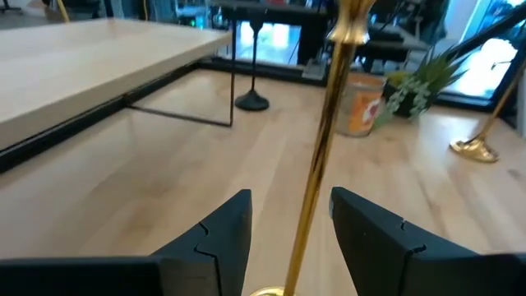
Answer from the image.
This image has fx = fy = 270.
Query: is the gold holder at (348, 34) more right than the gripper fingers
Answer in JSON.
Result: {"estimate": true}
